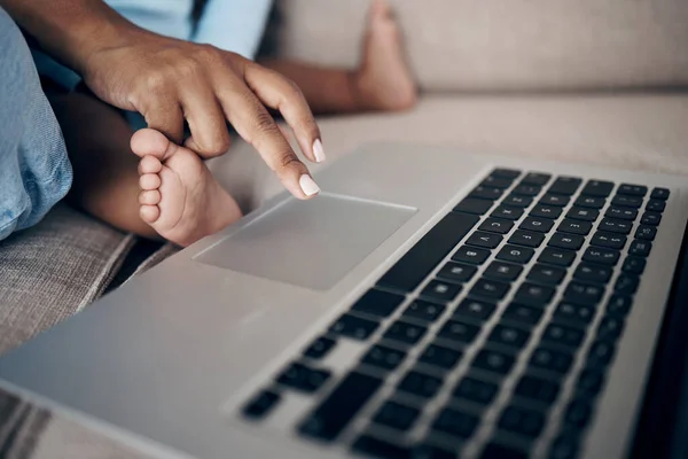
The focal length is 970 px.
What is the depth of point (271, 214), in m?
0.627
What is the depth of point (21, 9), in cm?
67.8
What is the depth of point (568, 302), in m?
0.497
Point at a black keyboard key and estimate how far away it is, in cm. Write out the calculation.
Position in the image: (428, 251)
Edges: (387, 286), (470, 215)
Size in pixels = sqrt((470 - 387)^2 + (286 - 215)^2) = 109 px
True size ≈ 6.3 cm
Distance from the camera = focal length * true size / size in pixels = 970 * 6.3 / 109 = 56.1 cm
